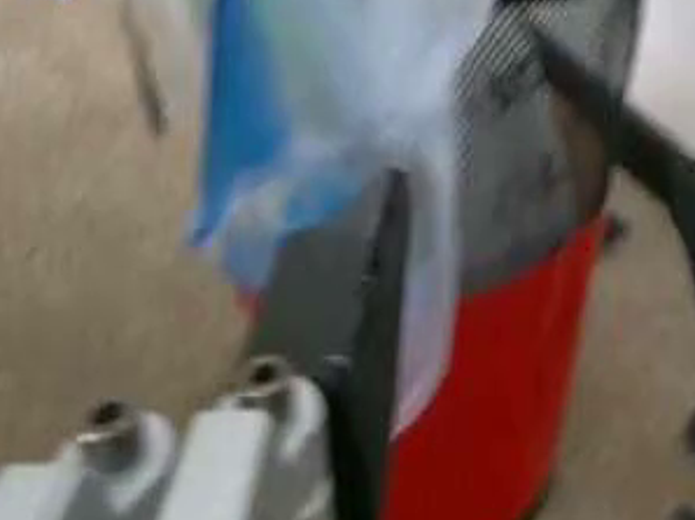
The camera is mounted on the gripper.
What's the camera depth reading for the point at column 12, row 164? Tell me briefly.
The depth of the point at column 12, row 164 is 71.5cm.
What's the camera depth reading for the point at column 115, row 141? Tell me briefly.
The depth of the point at column 115, row 141 is 74.1cm.
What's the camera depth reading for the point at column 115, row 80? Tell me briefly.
The depth of the point at column 115, row 80 is 82.1cm.
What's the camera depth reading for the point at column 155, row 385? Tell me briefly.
The depth of the point at column 155, row 385 is 53.2cm.
